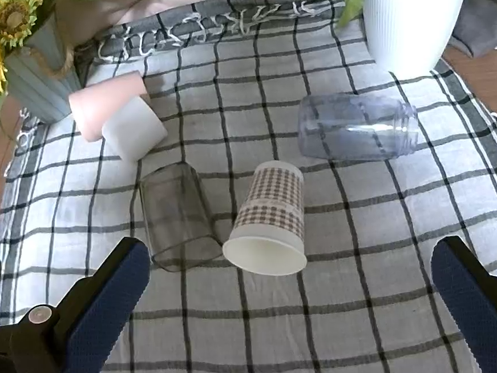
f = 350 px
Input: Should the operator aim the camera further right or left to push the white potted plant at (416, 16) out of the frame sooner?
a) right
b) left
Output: b) left
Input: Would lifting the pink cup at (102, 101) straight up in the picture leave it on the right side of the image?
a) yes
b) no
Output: b) no
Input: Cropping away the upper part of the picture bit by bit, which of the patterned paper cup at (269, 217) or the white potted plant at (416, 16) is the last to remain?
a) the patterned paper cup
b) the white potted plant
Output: a) the patterned paper cup
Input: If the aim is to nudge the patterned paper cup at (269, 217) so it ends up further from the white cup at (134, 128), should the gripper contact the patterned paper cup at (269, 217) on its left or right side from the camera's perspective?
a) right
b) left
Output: b) left
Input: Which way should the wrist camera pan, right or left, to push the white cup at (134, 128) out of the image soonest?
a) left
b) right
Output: b) right
